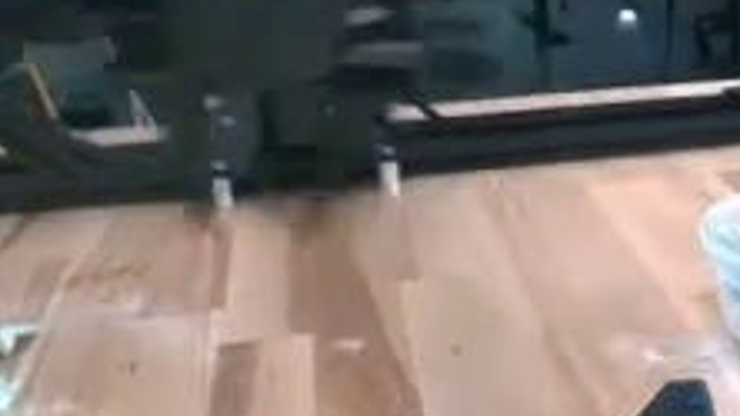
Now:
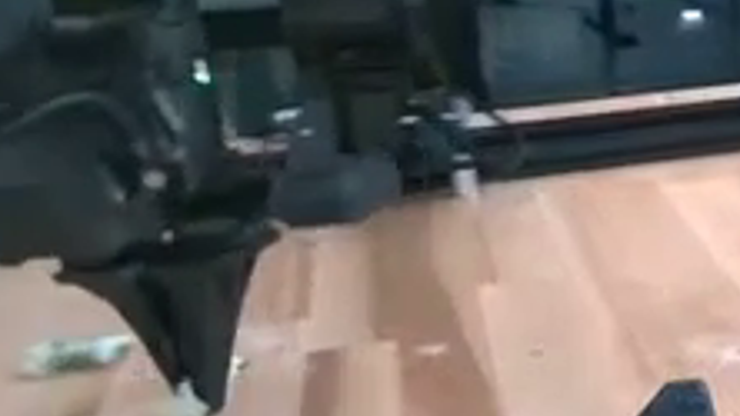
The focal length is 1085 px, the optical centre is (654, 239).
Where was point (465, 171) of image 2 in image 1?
[389, 164]
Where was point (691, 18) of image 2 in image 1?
[627, 18]
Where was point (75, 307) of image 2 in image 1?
out of view
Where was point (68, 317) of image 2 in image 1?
out of view
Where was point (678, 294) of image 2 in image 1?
[602, 293]
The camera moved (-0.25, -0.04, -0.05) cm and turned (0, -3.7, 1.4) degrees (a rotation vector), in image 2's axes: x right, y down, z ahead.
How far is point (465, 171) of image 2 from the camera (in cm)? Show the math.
Same point in image 1: (389, 164)
Lens distortion: small
Corrected for the turn = (389, 164) rotated by (0, 3.7, -1.4) degrees = (460, 171)
Parallax in x = 460 − 465 = -5 px, too small to triangulate
Depth by eye ≈ 73.9 cm
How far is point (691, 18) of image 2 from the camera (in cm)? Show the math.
Same point in image 1: (627, 18)
Lens distortion: small
Corrected for the turn = (627, 18) rotated by (0, 3.7, -1.4) degrees = (692, 18)
Parallax in x = 692 − 691 = 1 px, too small to triangulate
Depth by eye ≈ 330.6 cm
